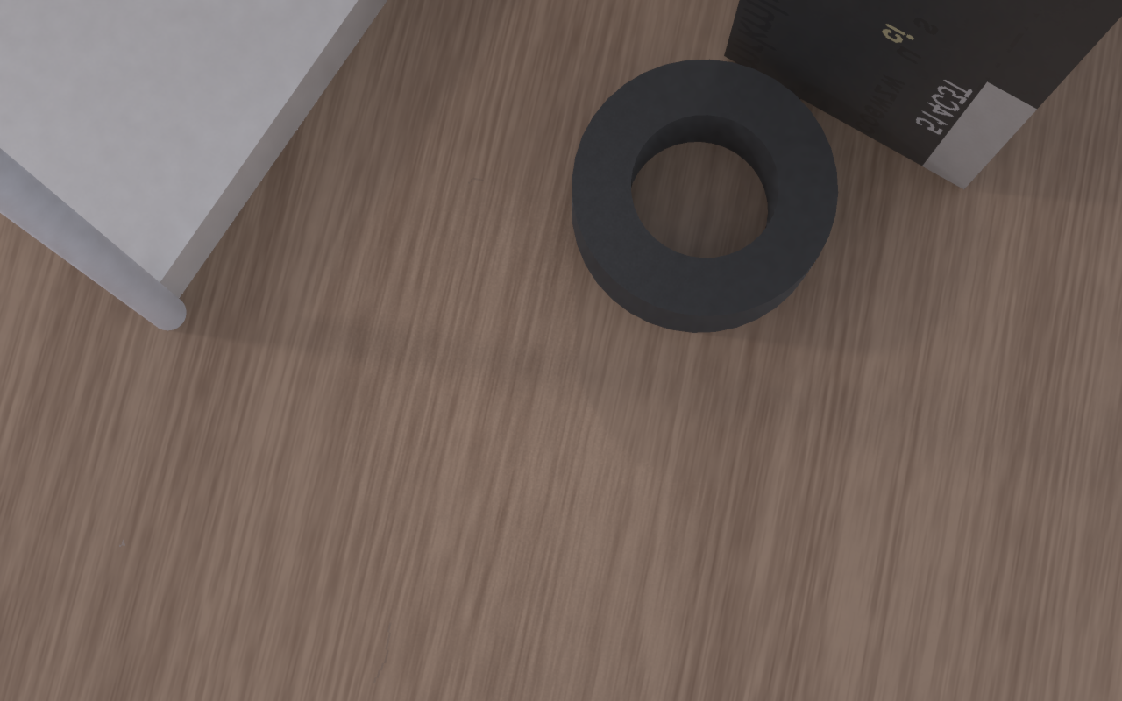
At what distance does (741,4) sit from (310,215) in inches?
4.22

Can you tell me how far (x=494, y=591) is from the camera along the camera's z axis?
33.6cm

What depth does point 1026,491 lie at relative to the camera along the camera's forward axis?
13.35 inches

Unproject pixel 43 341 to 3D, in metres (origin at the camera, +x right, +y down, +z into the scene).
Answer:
(-0.116, -0.002, 0.346)

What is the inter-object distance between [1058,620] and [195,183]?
210 millimetres

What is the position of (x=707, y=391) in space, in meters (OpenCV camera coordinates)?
(0.033, 0.009, 0.343)

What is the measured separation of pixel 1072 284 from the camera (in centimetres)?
34.7

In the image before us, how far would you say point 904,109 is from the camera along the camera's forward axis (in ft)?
1.080

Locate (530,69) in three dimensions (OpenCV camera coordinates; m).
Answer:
(-0.007, -0.065, 0.357)

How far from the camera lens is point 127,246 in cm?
33.3

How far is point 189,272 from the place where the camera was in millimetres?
345

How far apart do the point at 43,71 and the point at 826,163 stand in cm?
17.3

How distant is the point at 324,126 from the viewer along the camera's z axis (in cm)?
35.5

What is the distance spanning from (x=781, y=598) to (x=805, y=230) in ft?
0.263

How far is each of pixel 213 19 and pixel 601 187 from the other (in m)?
0.095

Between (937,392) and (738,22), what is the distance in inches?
3.66

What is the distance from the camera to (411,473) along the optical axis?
34.0cm

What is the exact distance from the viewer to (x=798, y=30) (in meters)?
0.322
